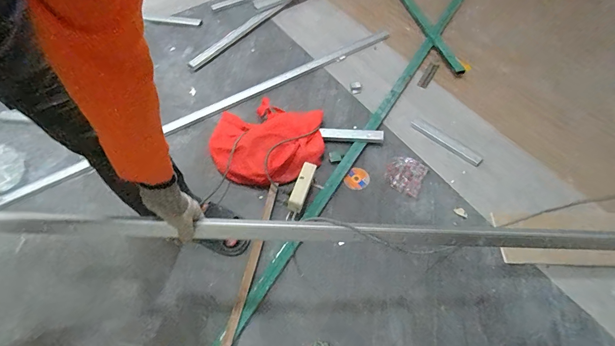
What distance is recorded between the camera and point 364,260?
3.138ft

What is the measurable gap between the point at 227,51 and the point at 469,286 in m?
1.373

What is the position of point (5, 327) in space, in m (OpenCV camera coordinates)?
(-0.792, 0.406, 0.887)

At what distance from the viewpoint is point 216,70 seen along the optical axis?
1567 millimetres

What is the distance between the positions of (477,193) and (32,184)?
1.487 meters

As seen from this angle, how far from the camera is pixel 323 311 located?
0.897 meters

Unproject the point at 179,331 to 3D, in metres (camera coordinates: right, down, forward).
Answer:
(-0.336, 0.418, 0.891)

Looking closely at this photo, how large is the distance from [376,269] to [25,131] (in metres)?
1.404

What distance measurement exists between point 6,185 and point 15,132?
0.312 m

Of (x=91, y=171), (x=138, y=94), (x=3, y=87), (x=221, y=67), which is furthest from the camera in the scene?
(x=221, y=67)

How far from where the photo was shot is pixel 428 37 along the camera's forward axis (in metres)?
1.574

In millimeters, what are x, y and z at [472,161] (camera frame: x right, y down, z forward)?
(558, -40, 1146)

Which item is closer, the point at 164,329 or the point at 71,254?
the point at 164,329

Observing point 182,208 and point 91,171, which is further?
point 91,171

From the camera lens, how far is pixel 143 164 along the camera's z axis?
20.19 inches

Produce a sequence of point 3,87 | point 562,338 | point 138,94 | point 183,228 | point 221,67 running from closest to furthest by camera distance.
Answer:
point 138,94 < point 3,87 < point 183,228 < point 562,338 < point 221,67

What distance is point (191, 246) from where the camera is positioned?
39.64 inches

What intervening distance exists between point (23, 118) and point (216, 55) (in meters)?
0.813

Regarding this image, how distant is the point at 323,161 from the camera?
1.172 meters

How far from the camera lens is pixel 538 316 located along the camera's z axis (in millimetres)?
860

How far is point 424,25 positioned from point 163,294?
159.4 centimetres

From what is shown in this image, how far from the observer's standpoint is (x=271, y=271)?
3.102 ft

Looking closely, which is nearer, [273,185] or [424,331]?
[424,331]
